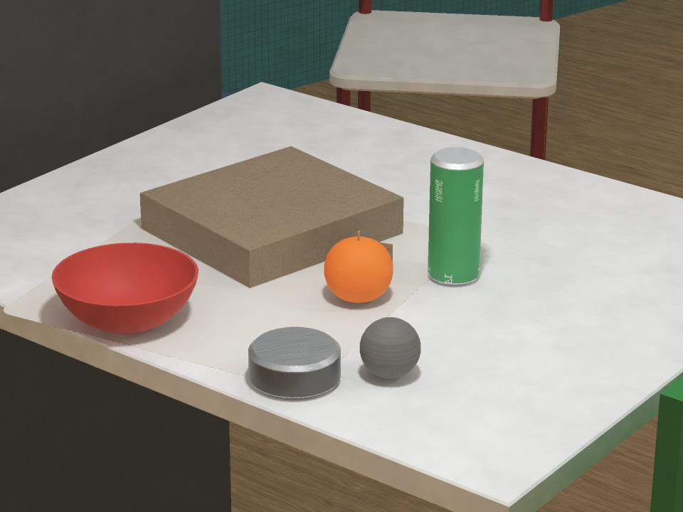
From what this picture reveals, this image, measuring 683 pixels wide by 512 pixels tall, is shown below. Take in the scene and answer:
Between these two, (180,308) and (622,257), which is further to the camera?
(622,257)

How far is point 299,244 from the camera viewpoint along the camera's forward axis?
2.01 meters

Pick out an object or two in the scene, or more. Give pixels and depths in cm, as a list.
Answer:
- bowl (125, 285): 196.3 cm

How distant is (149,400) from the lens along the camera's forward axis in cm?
265.5

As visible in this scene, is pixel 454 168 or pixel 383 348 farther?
pixel 454 168

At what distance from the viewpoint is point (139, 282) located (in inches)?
77.30

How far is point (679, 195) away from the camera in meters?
4.43

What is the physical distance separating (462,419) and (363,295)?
229mm

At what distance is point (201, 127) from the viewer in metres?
2.39

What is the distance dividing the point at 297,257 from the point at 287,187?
0.404 ft

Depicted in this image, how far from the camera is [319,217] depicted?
204.3 centimetres

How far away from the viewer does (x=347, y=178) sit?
213.8 centimetres

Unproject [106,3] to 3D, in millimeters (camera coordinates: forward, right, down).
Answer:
(2380, -285, -306)

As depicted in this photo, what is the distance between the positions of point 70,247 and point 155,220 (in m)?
0.10

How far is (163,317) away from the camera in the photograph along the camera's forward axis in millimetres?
1874

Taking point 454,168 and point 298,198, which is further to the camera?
point 298,198

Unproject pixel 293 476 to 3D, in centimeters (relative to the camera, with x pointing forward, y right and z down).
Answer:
(333.3, -8.1, 37.5)

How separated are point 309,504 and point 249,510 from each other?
0.10 metres
